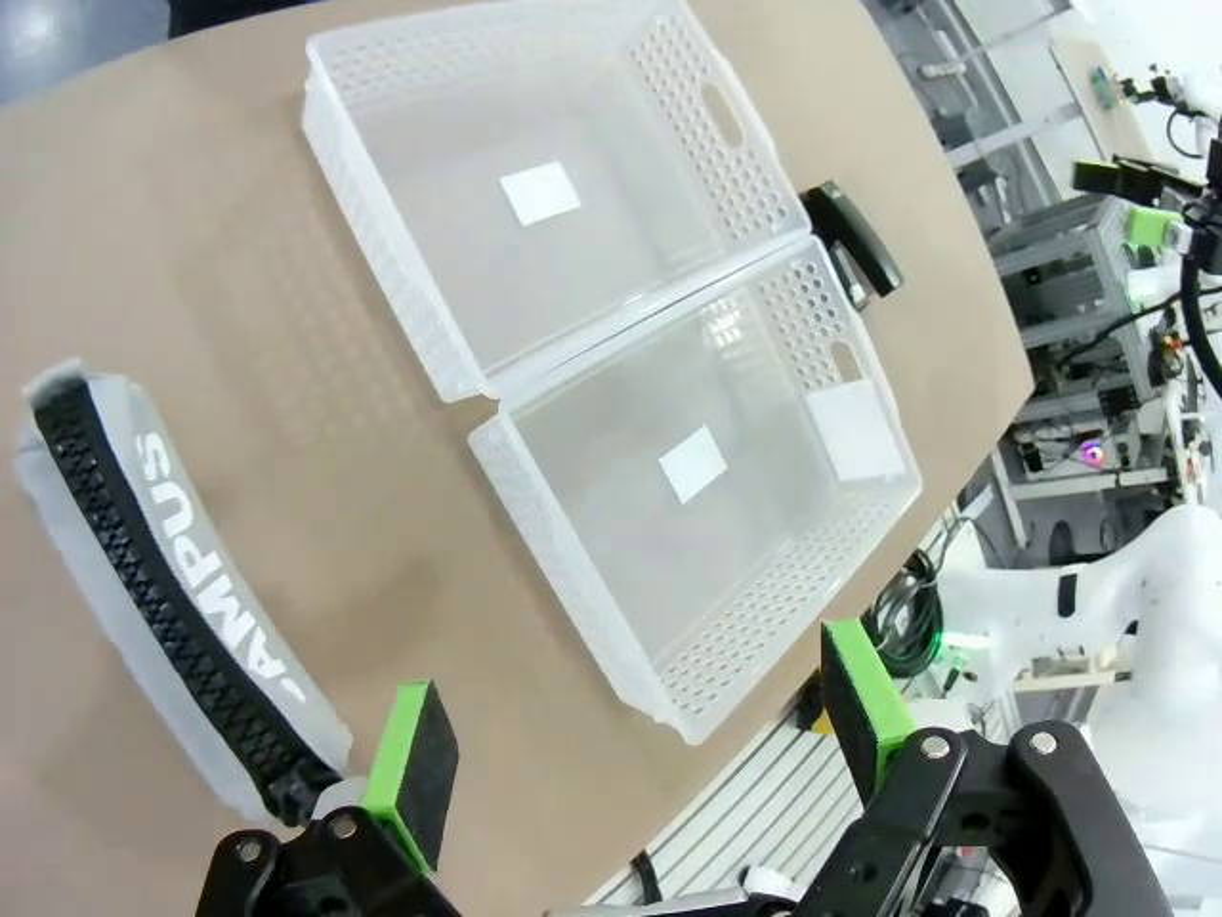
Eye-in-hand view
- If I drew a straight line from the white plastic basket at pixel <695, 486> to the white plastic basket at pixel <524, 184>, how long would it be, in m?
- About 0.231 metres
